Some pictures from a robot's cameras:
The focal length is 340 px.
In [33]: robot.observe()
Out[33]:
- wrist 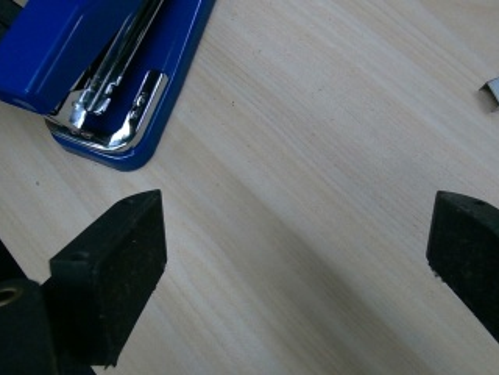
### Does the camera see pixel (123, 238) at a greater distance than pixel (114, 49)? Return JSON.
{"answer": false}

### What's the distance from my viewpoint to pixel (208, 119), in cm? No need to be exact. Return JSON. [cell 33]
{"answer_cm": 17}

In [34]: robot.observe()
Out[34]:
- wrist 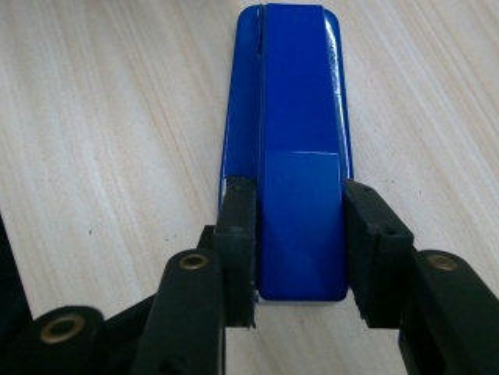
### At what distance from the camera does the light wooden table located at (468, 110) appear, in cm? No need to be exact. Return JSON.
{"answer_cm": 16}

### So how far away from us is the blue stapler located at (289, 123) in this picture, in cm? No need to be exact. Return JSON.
{"answer_cm": 10}

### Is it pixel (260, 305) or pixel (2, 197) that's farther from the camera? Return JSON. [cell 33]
{"answer": "pixel (2, 197)"}

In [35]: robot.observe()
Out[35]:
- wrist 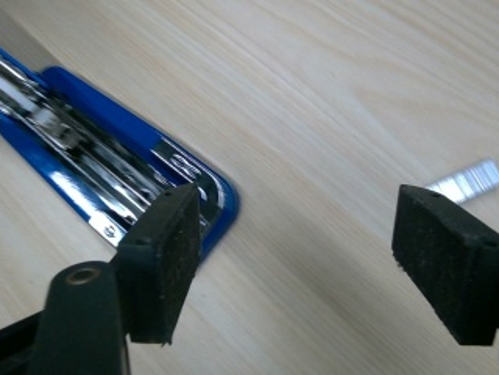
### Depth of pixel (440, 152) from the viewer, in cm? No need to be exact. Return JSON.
{"answer_cm": 16}

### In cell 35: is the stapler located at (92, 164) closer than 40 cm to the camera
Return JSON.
{"answer": true}

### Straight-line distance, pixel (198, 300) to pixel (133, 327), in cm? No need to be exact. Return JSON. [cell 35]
{"answer_cm": 9}

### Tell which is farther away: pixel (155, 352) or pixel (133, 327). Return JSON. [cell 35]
{"answer": "pixel (155, 352)"}

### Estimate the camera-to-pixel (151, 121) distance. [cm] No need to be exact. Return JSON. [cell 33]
{"answer_cm": 17}

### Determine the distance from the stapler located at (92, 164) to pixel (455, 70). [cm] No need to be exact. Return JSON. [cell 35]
{"answer_cm": 19}

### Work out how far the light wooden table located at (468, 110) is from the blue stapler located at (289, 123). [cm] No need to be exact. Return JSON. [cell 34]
{"answer_cm": 11}

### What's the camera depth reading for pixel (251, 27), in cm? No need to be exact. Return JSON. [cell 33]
{"answer_cm": 18}

